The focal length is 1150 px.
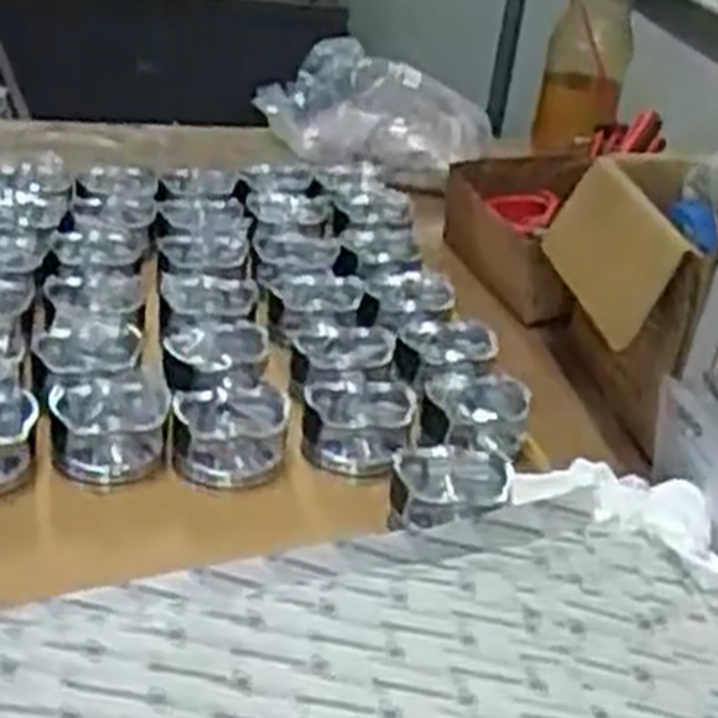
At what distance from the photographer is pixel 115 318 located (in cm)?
95.7

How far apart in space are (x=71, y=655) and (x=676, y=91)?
0.933 m

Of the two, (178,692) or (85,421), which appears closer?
(178,692)

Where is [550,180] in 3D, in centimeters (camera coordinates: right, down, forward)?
(20.1, -18.7, 119.8)

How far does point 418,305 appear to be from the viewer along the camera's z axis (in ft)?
3.395

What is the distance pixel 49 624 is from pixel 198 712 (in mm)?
110

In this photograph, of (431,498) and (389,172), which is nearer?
(431,498)

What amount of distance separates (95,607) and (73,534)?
2.95 inches

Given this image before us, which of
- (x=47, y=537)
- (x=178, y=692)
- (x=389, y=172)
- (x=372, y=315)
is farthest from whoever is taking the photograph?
(x=389, y=172)

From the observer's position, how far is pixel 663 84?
4.248 feet

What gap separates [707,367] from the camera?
32.63 inches

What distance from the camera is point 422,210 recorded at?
140.5 cm

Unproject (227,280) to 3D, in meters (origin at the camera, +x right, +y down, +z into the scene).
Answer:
(-0.119, -0.071, 1.042)

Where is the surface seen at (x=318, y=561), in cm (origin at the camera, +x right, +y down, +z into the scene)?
(-2.6, 13.2, 76.6)

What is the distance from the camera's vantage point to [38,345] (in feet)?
2.930

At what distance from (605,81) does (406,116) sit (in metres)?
0.268

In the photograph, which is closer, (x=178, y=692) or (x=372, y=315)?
(x=178, y=692)

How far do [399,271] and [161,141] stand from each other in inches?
23.78

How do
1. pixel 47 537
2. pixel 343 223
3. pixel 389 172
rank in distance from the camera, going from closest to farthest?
pixel 47 537, pixel 343 223, pixel 389 172

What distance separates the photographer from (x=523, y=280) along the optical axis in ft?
3.680

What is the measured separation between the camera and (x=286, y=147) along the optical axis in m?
1.459

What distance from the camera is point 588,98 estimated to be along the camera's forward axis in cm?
146.6

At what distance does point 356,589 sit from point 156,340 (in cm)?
29.6
